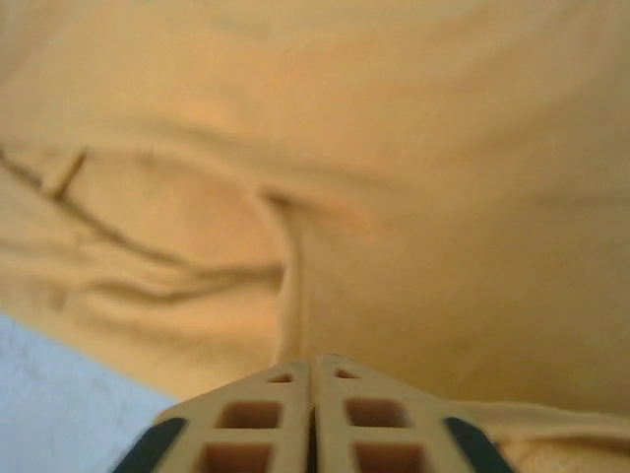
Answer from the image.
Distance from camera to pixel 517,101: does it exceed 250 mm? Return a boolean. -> False
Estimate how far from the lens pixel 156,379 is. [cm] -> 24.0
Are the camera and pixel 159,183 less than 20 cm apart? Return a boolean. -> False
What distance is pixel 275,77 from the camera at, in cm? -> 20.5
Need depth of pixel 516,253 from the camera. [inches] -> 6.0
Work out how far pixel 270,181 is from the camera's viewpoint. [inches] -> 8.1
